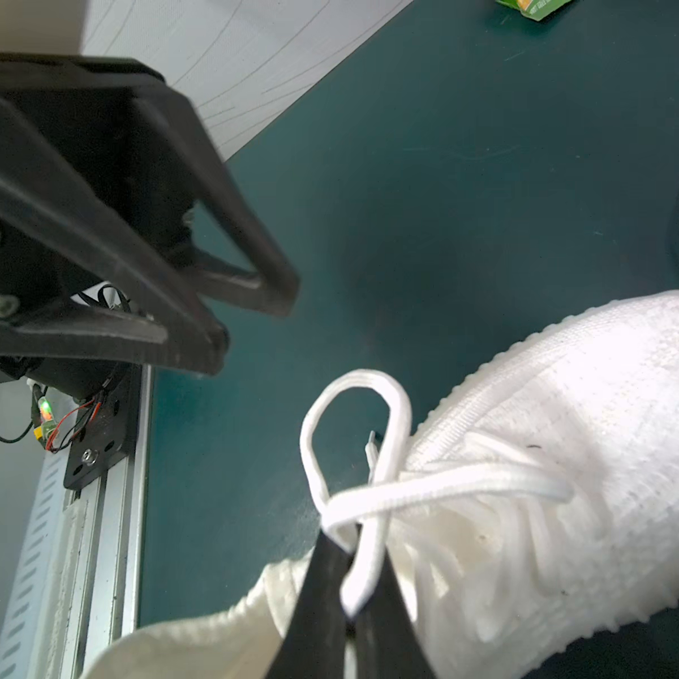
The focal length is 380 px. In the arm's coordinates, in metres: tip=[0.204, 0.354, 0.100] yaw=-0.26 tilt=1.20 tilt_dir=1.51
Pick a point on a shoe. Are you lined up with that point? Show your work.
Shoe: at (543, 524)
Going straight down, the gripper lands at: (438, 599)
Offset right in the picture: about 0.047 m
Offset up in the picture: about 0.007 m
Picture right, in the arm's axes = (cos(yaw), sin(yaw)) = (cos(-0.26), sin(-0.26)) = (0.966, -0.257)
Picture up, in the arm's axes = (-sin(yaw), cos(yaw)) = (0.257, 0.966)
Move = offset right * picture right + offset up * picture up = 0.047 * (0.966, -0.257) + 0.007 * (0.257, 0.966) = (0.047, -0.005) m
Target = tip + move = (0.204, 0.354) + (0.047, -0.005) = (0.251, 0.349) m
Distance to move = sqrt(0.047^2 + (-0.005)^2) = 0.047 m
Lined up (within 0.02 m)? 0.047 >= 0.02, so no
